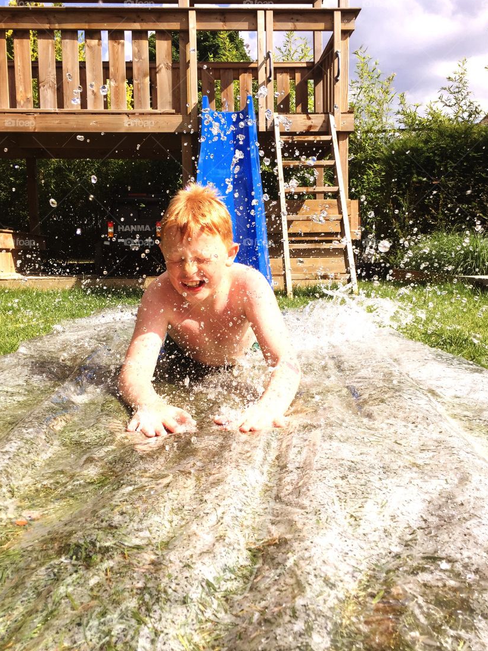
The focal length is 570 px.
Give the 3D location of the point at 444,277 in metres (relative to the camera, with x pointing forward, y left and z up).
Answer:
(7.06, -2.48, 0.59)

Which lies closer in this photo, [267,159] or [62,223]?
[267,159]

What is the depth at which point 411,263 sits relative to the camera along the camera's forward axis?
8.26 meters

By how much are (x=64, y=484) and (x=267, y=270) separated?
3.08 metres

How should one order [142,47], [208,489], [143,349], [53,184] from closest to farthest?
[208,489], [143,349], [142,47], [53,184]

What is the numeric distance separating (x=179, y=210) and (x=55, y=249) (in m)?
11.8

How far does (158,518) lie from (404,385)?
1436 millimetres

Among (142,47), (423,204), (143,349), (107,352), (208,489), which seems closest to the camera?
(208,489)

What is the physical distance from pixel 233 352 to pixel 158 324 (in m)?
0.52

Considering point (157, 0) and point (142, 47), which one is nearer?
point (142, 47)

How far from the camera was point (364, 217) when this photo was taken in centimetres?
960

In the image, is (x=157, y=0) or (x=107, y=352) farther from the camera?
(x=157, y=0)

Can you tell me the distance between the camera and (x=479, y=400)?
242cm

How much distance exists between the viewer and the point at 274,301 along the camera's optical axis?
2.55 meters

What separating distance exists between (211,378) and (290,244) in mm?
4190

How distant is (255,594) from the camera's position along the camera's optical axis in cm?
104

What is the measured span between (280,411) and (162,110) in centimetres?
608

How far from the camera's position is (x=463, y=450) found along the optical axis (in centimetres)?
167

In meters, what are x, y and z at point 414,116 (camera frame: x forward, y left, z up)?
(11.14, -3.31, 4.06)

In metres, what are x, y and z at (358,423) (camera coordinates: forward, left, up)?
(2.01, -0.40, -0.34)

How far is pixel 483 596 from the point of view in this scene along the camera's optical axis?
1.00 m

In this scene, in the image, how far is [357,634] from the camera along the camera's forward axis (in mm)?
921

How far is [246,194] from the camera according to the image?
5.92m
